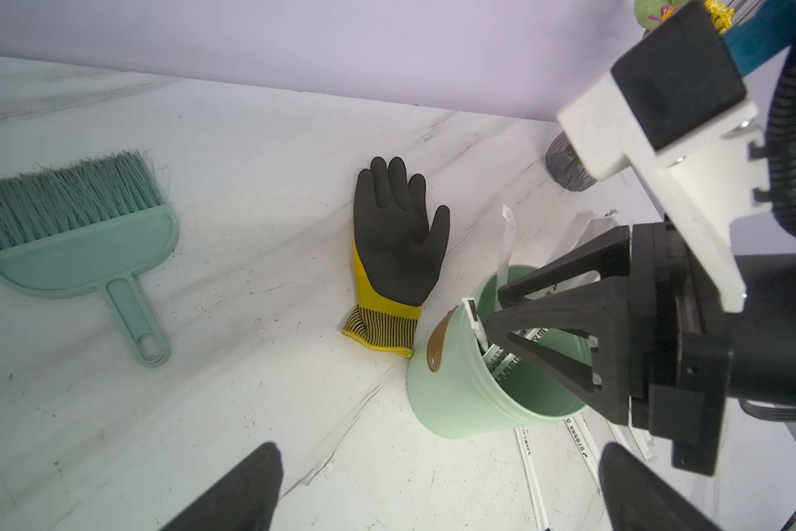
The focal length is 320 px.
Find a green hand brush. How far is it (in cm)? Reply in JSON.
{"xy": [87, 223], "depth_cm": 27.2}
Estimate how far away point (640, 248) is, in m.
0.150
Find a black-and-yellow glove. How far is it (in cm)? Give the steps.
Position in the image: (399, 249)
Endpoints: (389, 351), (405, 169)
Span in pixels = √((405 − 389)² + (351 − 169)²) = 183 px
Physical span ≈ 22.3 cm
Depth = focal length × physical span ÷ span in pixels = 320 × 22.3 ÷ 183 = 39.0 cm
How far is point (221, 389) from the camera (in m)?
0.267
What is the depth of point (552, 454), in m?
0.356
